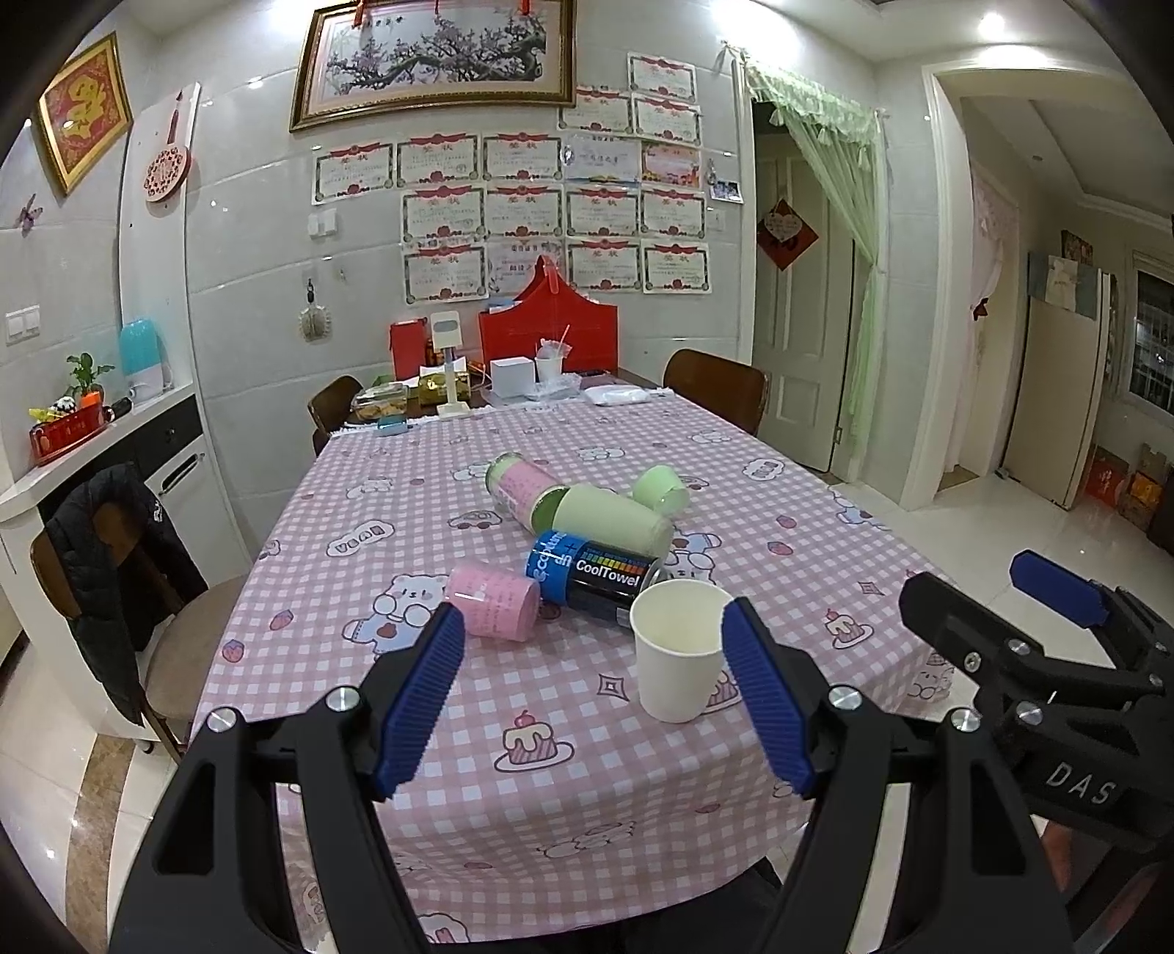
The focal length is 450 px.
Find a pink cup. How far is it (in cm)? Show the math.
Pixel: (494, 602)
Edge pixels: (445, 591), (538, 614)
Apparent size = sqrt((538 - 445)^2 + (614 - 591)^2) = 96 px
Real size: about 8.0 cm
Distance from the camera = focal length * real size / apparent size = 450 * 8.0 / 96 = 37.5 cm
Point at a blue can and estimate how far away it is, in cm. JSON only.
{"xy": [592, 576], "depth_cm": 36.8}
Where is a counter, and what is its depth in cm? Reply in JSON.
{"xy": [587, 808], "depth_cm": 24.5}
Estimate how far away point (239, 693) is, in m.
0.28
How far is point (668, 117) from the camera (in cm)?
122.1
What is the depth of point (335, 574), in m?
0.45
